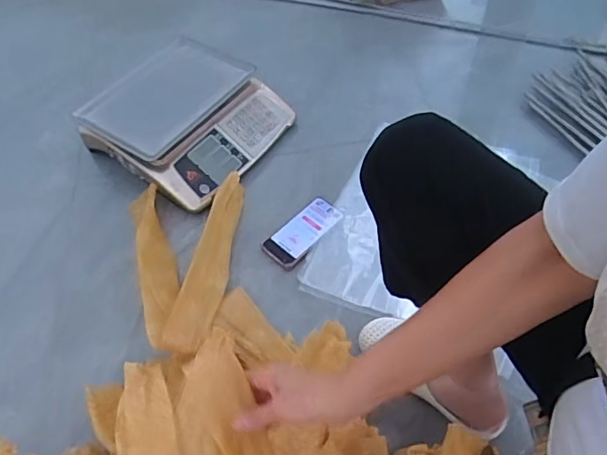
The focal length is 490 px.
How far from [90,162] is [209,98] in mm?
302

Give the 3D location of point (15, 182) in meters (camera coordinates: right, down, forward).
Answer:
(-0.589, -0.092, 1.043)

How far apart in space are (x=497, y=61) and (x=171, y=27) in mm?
943

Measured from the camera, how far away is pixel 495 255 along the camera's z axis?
0.415 metres

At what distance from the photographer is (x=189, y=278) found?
0.825m

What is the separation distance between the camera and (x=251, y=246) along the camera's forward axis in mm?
922

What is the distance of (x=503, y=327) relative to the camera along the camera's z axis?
1.359 feet

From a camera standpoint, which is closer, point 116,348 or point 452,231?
point 452,231

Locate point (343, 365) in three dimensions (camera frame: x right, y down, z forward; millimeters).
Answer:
(56, 191, 682)

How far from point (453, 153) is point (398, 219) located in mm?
91

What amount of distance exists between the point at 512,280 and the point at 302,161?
0.698 metres

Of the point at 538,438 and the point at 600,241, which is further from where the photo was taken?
the point at 538,438

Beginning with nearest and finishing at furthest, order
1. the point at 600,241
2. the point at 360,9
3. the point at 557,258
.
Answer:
the point at 600,241 → the point at 557,258 → the point at 360,9

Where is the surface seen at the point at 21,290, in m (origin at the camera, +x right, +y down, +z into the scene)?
(-0.476, 0.107, 0.862)

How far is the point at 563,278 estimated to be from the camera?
0.390 meters

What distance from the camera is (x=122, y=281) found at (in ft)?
3.048

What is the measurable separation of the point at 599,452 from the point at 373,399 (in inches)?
7.07

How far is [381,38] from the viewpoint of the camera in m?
1.270

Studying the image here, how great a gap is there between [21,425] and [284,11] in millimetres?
1173

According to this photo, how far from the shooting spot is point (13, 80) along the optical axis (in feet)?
4.338

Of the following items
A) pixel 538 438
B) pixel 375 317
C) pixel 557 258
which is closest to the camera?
pixel 557 258

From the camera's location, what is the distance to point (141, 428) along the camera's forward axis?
2.101ft

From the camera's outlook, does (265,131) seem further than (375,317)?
Yes
